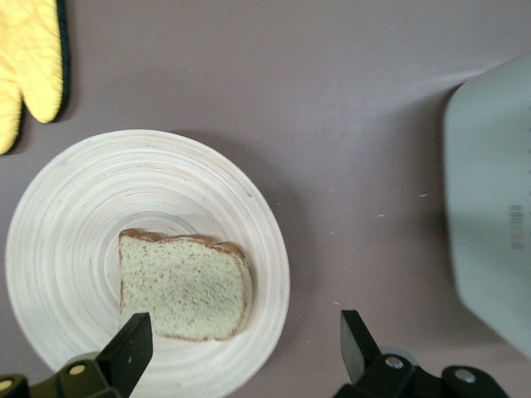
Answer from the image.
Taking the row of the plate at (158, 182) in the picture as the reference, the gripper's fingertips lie below it.
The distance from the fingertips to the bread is 18.9cm.
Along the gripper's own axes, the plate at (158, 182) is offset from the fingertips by 10.3cm to the left, 5.8cm up and 18.3cm forward.
